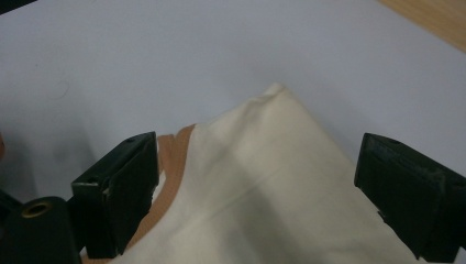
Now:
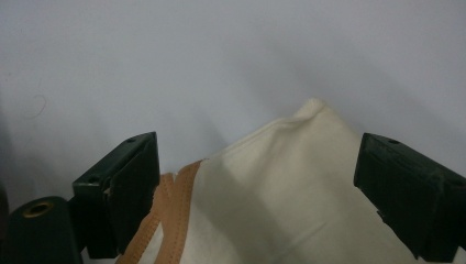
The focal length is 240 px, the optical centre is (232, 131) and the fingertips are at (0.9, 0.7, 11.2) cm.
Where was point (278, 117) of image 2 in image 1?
[249, 96]
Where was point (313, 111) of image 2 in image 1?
[276, 91]
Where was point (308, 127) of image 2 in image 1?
[272, 102]
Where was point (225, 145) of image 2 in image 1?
[211, 115]
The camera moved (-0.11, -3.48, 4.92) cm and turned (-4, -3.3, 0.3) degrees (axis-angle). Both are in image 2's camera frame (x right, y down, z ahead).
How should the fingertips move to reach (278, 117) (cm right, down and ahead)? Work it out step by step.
Same point in image 1: (249, 96)
Lens distortion: small
With the camera's turn undone = (249, 96) rotated by (4, 3.3, -0.3) degrees = (263, 78)
Shift in y = 78 - 117 = -39 px
Pixels from centre = 78 - 131 = -53 px
Depth = (focal length * move down - pixels from centre * move ahead) / shift = (240 * (-3.48) - (-53) * 4.92) / (-39) = (-835.2 - (-260.76)) / (-39) = -574.44 / (-39) = 14.7 cm
Right of the camera = (x - centre x) * depth / focal length = (278 - 232) * 14.7 / 240 = 2.8 cm
Down from the camera = (y - centre y) * depth / focal length = (117 - 131) * 14.7 / 240 = -0.9 cm
From the fingertips = (right, down, depth) - fingertips = (2.8, -0.9, 14.7) - (0.9, 0.7, 11.2) = (1.9, -1.6, 3.5) cm
Between the fingers? no
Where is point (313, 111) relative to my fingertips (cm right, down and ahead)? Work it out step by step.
Same point in image 1: (276, 91)
Lens distortion: small
With the camera's turn undone = (276, 91) rotated by (4, 3.3, -0.3) degrees = (291, 73)
Shift in y = 73 - 111 = -38 px
Pixels from centre = 73 - 131 = -58 px
Depth = (focal length * move down - pixels from centre * move ahead) / shift = (240 * (-3.48) - (-58) * 4.92) / (-38) = (-835.2 - (-285.36)) / (-38) = -549.84 / (-38) = 14.5 cm
Right of the camera = (x - centre x) * depth / focal length = (313 - 232) * 14.5 / 240 = 4.9 cm
Down from the camera = (y - centre y) * depth / focal length = (111 - 131) * 14.5 / 240 = -1.2 cm
From the fingertips = (right, down, depth) - fingertips = (4.9, -1.2, 14.5) - (0.9, 0.7, 11.2) = (4.0, -1.9, 3.3) cm
Between the fingers? no
